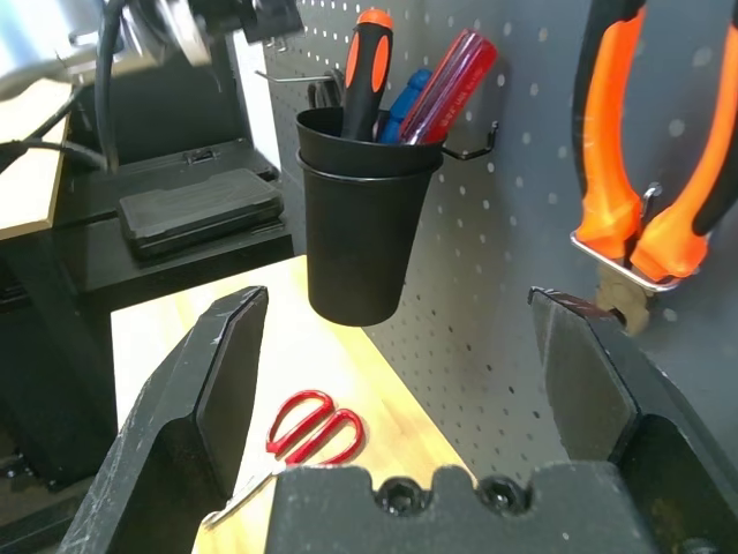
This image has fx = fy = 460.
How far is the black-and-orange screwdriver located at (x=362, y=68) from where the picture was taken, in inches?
approximately 9.9 inches
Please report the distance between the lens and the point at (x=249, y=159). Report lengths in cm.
approximately 135.2 centimeters
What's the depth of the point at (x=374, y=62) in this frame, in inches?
approximately 9.8 inches
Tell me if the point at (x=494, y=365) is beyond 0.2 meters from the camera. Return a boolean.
true
